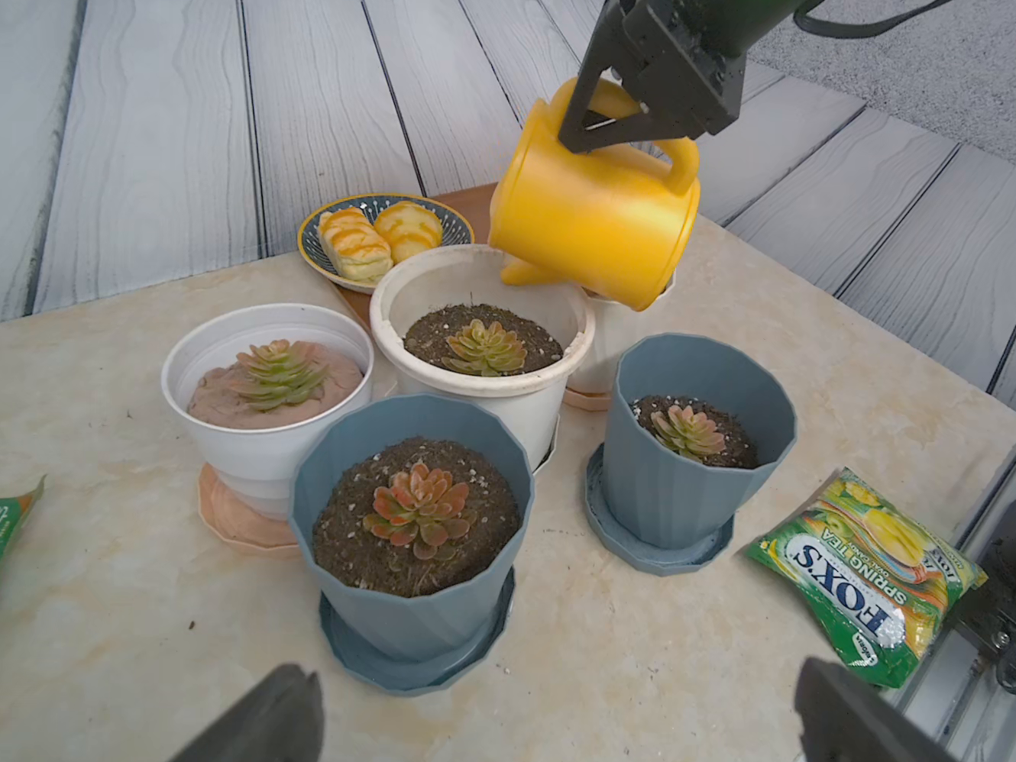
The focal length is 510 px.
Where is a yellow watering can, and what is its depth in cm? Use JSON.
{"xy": [594, 219], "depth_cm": 31.9}
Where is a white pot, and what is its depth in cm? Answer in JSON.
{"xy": [532, 411], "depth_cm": 36.4}
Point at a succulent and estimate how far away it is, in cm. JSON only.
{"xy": [483, 348], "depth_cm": 38.2}
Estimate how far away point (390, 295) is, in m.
0.38
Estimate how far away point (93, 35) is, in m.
0.46
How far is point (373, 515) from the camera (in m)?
0.30
